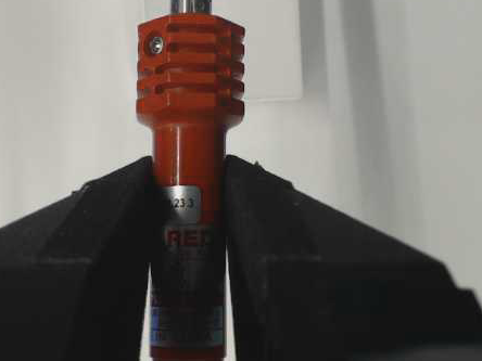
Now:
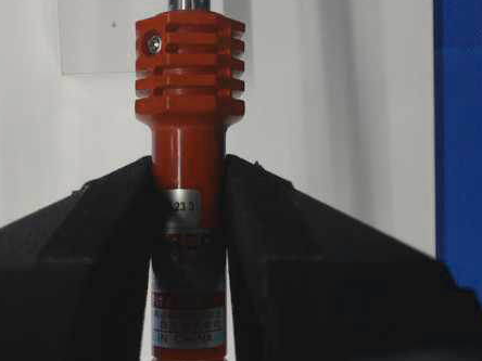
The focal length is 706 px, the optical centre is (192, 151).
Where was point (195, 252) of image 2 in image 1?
moved
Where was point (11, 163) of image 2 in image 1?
hidden
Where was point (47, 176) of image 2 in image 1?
hidden
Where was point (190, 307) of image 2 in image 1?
moved
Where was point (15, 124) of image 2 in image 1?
[103, 154]
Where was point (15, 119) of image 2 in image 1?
[103, 149]
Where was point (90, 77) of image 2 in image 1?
hidden
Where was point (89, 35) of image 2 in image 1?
hidden
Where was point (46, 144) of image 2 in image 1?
hidden
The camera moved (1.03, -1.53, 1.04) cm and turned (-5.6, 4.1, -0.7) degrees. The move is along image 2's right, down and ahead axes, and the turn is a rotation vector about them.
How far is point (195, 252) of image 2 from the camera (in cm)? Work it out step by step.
In image 1: it moved, so can't triangulate
Estimated depth ≈ 14.6 cm
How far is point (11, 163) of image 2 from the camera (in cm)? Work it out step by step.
In image 1: hidden, so can't triangulate
Estimated depth ≈ 24.6 cm
